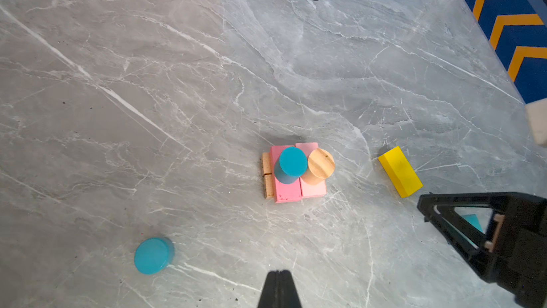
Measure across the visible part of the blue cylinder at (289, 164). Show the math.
Actual size ≈ 2.9 cm
Edge pixels: (280, 154), (300, 176)
Size in the image = √((300 − 280)² + (176 − 154)²) = 30 px
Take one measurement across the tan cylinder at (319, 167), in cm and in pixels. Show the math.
Actual size ≈ 2.8 cm
Edge pixels: (307, 163), (332, 172)
Size in the image = √((332 − 307)² + (172 − 163)²) = 27 px
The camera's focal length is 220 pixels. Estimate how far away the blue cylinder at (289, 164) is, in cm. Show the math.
Distance = focal length × actual size / size in the image = 220 × 2.9 / 30 = 21.3 cm
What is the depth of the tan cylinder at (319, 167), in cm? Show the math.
Distance = focal length × actual size / size in the image = 220 × 2.8 / 27 = 22.8 cm
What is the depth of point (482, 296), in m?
0.29
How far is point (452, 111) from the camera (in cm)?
38.4
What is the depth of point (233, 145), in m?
0.28
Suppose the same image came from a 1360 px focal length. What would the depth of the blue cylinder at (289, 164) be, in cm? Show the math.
Distance = focal length × actual size / size in the image = 1360 × 2.9 / 30 = 131.5 cm
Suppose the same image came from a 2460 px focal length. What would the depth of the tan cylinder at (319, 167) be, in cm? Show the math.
Distance = focal length × actual size / size in the image = 2460 × 2.8 / 27 = 255.1 cm
